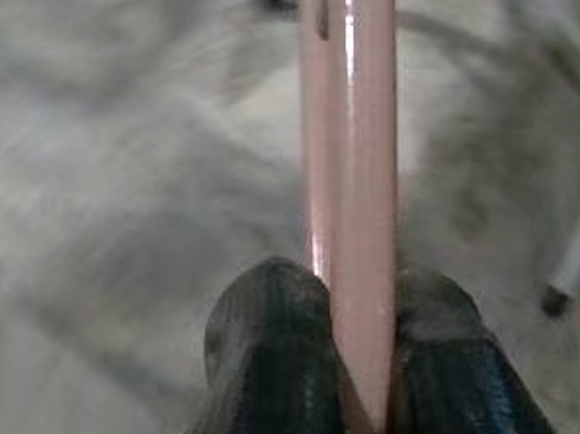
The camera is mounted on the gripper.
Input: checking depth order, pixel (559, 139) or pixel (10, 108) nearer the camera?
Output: Pixel (10, 108).
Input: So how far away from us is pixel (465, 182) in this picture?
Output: About 92.9 cm.
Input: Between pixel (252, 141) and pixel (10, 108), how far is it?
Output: About 25.2 cm.
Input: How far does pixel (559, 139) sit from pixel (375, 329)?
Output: About 97.8 cm.
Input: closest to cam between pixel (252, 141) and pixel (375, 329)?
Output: Pixel (375, 329).
